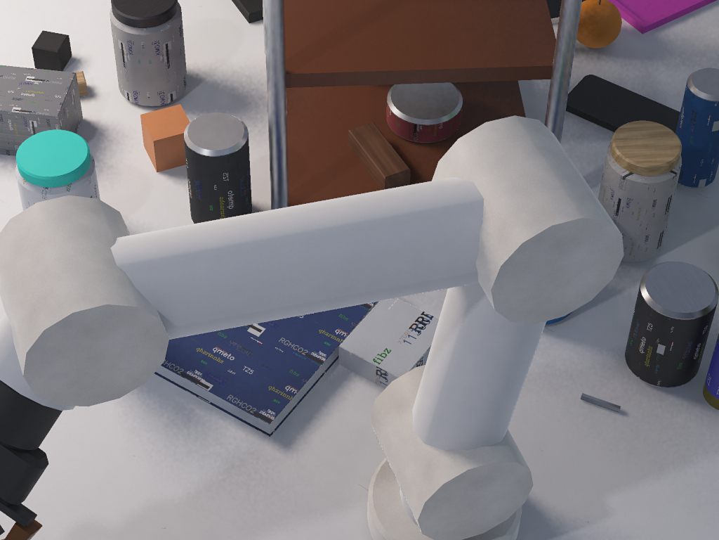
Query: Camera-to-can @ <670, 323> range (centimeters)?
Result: About 144 centimetres.
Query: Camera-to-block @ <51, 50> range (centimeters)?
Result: About 180 centimetres.
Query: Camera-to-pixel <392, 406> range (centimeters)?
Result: About 131 centimetres.
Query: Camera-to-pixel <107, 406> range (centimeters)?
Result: About 148 centimetres.
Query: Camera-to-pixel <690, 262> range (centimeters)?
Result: About 163 centimetres.
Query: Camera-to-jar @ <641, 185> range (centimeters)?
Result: About 154 centimetres.
